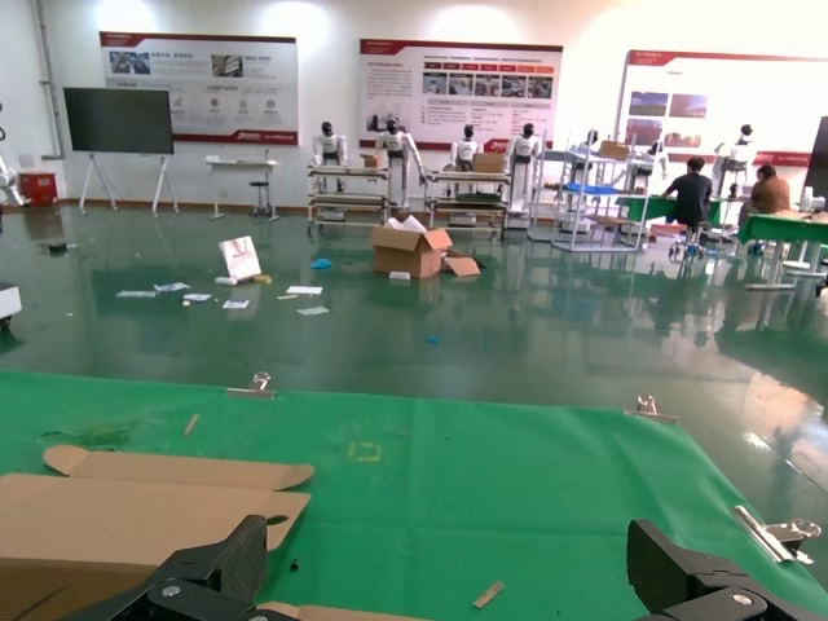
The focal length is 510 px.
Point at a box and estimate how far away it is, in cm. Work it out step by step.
Pixel: (401, 251)
Edges: (375, 250), (442, 254)
Span in pixels = sqrt((442 - 375)**2 + (254 - 250)**2) = 67 px
Physical span ~ 58.5 cm
Distance = focal length * physical span / span in pixels = 510 * 58.5 / 67 = 445.3 cm
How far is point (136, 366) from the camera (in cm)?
263.4
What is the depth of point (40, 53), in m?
6.157
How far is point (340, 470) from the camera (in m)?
0.592
